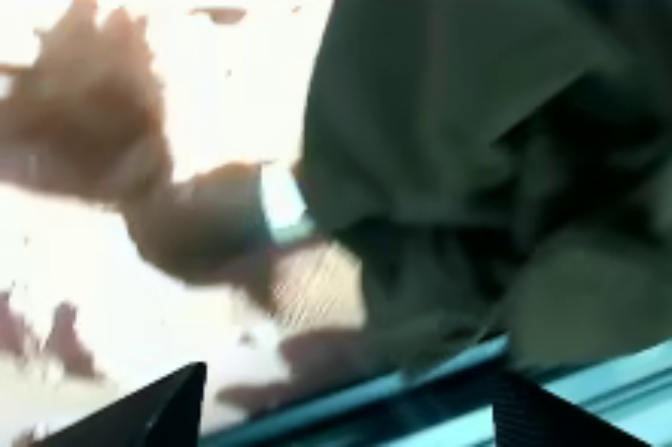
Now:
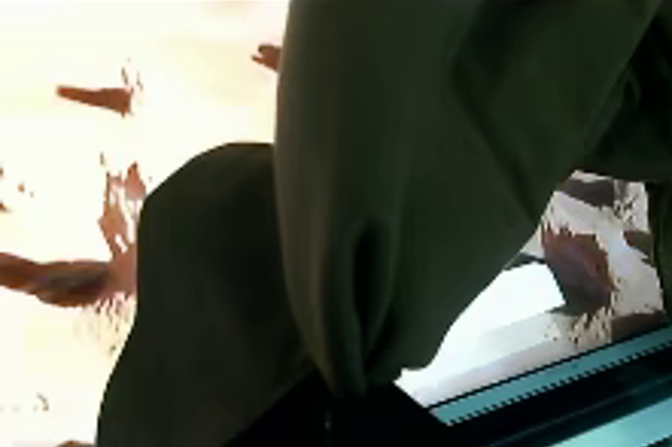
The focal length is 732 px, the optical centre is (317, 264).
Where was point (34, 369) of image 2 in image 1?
out of view
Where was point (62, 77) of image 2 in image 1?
out of view
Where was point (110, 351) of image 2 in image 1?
[38, 393]
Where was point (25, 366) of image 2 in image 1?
out of view
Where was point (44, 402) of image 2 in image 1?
out of view
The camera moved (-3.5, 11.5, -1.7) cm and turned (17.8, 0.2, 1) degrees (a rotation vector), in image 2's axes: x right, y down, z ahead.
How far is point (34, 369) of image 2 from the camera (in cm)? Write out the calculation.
In image 1: out of view, so can't triangulate
Depth ≈ 28.6 cm
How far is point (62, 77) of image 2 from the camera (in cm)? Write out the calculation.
In image 1: out of view, so can't triangulate
Depth ≈ 28.0 cm
